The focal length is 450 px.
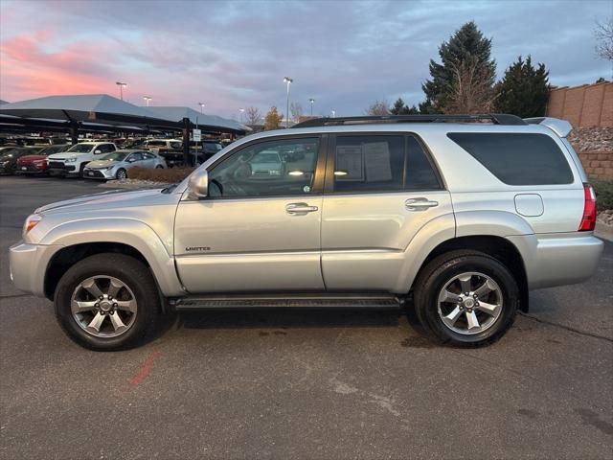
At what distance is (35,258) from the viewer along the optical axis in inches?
143

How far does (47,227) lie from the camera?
11.9ft

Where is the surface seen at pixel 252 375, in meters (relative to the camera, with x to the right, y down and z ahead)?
(-0.40, 1.08, 3.34)

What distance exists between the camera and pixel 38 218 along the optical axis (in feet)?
12.3

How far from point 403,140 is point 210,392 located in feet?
8.09

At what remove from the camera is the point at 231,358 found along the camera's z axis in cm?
359

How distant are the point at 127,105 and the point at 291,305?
90.7 feet

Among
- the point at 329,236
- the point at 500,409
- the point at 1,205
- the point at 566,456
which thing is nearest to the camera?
the point at 566,456

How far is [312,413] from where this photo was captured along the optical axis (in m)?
2.86

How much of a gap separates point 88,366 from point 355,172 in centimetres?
261

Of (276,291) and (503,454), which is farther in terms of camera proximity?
(276,291)

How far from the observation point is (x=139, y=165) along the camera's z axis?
2170 centimetres

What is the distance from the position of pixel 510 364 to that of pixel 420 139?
1.92 meters

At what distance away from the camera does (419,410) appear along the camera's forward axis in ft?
9.47

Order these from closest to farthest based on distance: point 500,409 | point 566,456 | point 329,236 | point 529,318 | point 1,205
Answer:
1. point 566,456
2. point 500,409
3. point 329,236
4. point 529,318
5. point 1,205

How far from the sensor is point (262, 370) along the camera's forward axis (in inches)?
134

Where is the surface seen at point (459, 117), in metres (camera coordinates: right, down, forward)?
(1.34, -0.99, 3.95)

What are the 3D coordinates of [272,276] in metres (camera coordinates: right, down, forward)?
(-0.27, 0.37, 3.61)

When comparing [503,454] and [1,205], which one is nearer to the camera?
[503,454]

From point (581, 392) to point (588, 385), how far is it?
0.44ft

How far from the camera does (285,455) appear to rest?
2.48 metres

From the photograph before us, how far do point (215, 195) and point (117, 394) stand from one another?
1.61 m

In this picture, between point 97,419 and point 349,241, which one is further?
point 349,241
